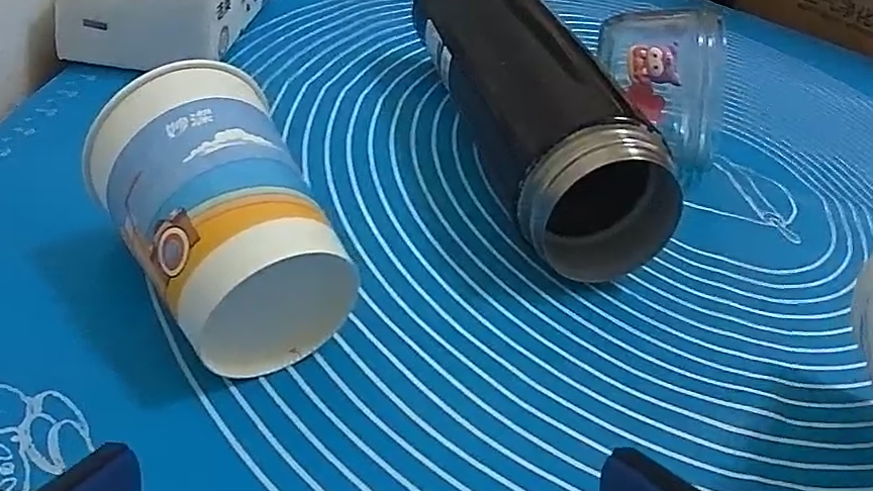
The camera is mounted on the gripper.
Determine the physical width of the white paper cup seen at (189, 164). 5.4 cm
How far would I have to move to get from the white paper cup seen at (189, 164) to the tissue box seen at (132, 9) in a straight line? 17.9 cm
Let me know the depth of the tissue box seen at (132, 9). 34.2 cm
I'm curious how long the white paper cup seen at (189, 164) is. 10.2 cm
